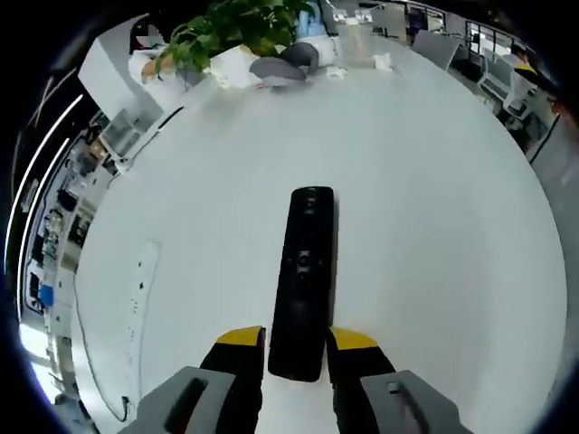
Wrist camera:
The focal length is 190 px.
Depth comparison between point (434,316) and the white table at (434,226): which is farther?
The white table at (434,226), I'd say.

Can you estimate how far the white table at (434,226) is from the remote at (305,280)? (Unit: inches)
4.9 inches or so.

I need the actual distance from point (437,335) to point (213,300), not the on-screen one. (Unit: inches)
They're about 7.8 inches apart.

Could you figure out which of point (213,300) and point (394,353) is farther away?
Point (213,300) is further away.

